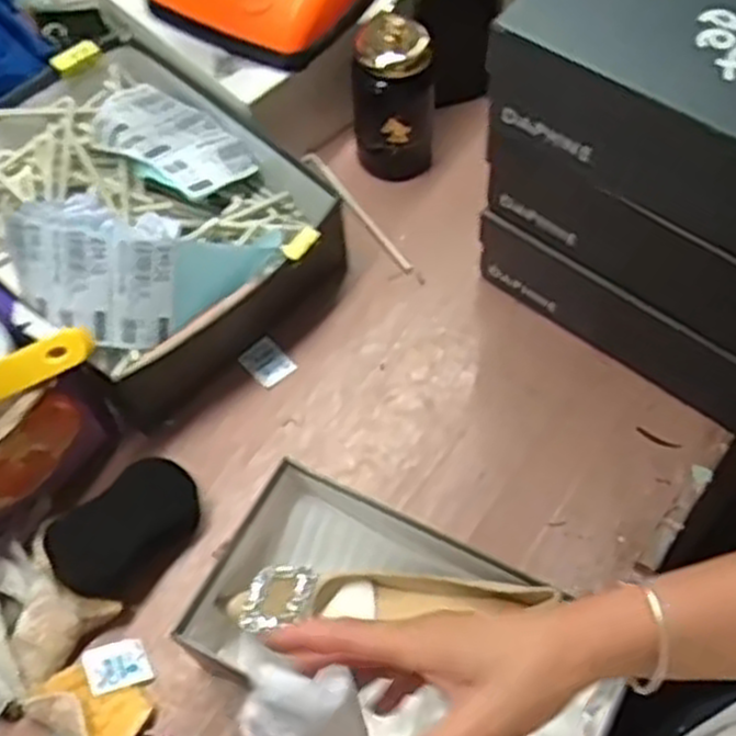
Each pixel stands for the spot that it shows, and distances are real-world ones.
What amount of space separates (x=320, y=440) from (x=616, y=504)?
257 millimetres

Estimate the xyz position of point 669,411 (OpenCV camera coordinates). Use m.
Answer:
(0.266, 0.039, 0.763)

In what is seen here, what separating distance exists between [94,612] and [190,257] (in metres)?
0.307

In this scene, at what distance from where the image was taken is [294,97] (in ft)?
2.807

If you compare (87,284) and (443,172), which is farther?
(443,172)

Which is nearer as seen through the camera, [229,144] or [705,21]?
[705,21]

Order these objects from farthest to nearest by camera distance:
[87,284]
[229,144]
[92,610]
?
[229,144] > [87,284] > [92,610]

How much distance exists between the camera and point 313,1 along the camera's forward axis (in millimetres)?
815

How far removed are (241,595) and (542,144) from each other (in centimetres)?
40.0

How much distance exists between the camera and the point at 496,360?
32.21 inches

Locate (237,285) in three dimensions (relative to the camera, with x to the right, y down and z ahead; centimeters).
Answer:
(-11.6, -7.2, 80.7)

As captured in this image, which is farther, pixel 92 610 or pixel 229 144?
pixel 229 144

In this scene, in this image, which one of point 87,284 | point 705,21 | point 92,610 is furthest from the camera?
point 87,284

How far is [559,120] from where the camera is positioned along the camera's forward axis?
0.627m

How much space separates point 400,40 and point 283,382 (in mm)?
315

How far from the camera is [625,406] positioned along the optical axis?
0.773 metres

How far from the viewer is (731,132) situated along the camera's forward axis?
0.548 m

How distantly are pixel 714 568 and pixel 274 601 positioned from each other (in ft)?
1.109

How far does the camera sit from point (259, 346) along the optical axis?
81.5 centimetres

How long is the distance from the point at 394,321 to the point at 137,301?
8.81 inches

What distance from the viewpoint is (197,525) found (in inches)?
29.13

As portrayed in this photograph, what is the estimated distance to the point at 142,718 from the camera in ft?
2.143

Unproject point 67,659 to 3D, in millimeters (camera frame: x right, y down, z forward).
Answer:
(-230, 225, 675)
